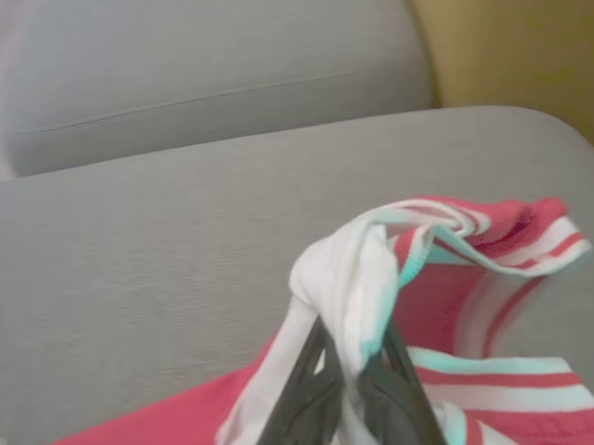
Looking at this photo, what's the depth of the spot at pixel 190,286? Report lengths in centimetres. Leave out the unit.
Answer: 31.2
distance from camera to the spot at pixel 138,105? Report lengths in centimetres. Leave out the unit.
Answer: 54.9
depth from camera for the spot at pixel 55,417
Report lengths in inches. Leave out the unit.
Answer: 10.6
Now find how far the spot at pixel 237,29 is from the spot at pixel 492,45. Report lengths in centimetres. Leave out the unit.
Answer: 30.5
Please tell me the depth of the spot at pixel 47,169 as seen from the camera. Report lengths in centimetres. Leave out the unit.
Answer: 57.8
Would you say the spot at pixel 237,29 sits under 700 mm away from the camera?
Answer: yes
